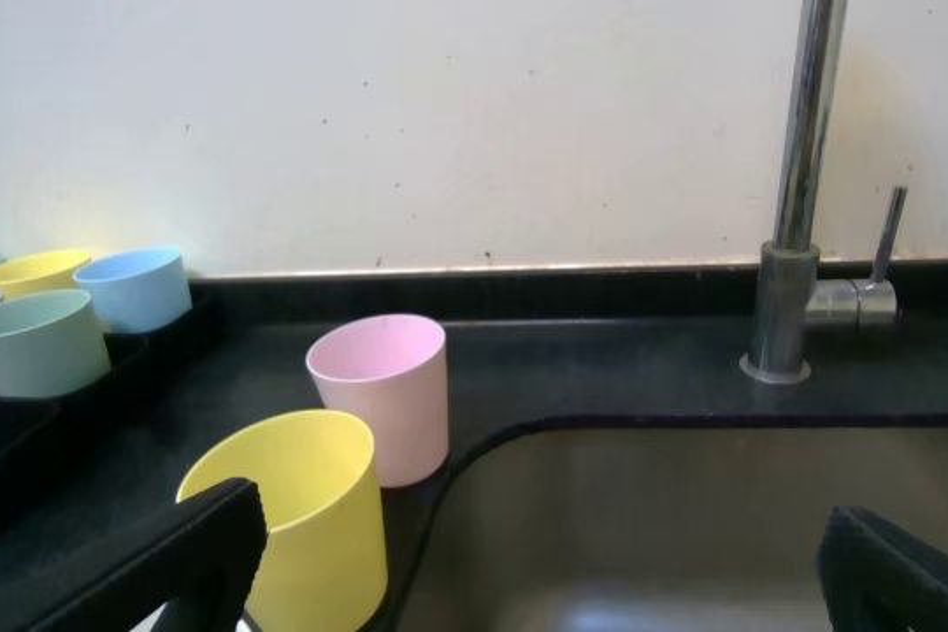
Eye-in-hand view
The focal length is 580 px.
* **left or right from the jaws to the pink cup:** Left.
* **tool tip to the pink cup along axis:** 6 inches.
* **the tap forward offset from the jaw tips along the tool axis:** 11 inches.
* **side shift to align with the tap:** Right: 5 inches.
